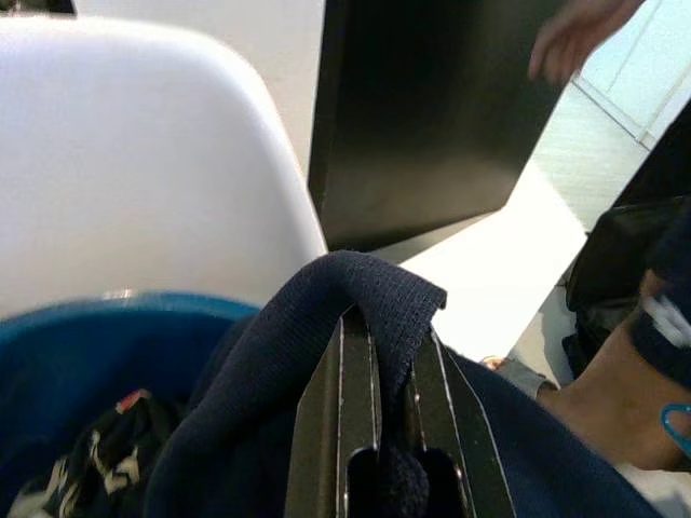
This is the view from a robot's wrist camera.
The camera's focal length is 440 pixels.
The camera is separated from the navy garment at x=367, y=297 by 0.083 m.
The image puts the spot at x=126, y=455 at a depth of 0.287 m.
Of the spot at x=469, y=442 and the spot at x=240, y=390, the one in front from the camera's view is the spot at x=469, y=442.
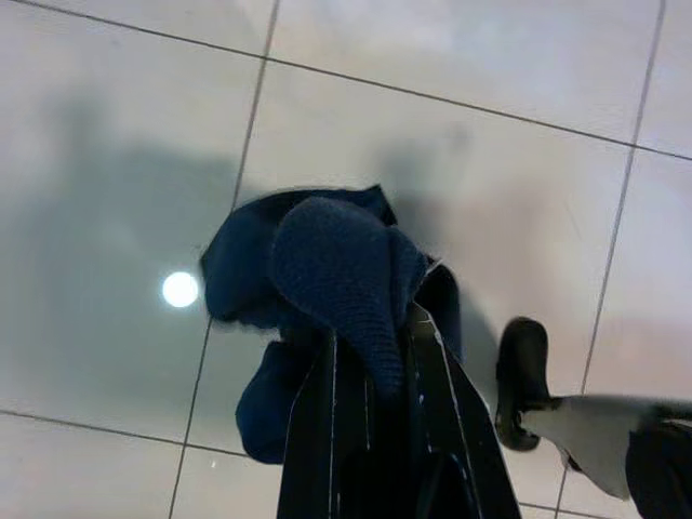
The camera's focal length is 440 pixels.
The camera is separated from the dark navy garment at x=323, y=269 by 0.083 m.
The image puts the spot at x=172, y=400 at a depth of 0.649 m.
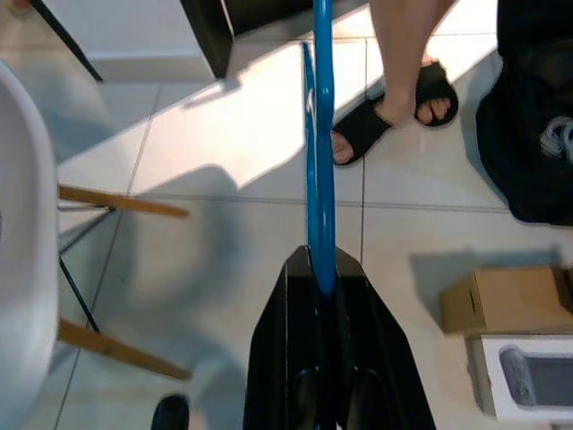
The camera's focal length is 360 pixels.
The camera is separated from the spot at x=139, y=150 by 0.922 m.
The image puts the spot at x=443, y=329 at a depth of 0.662 m.
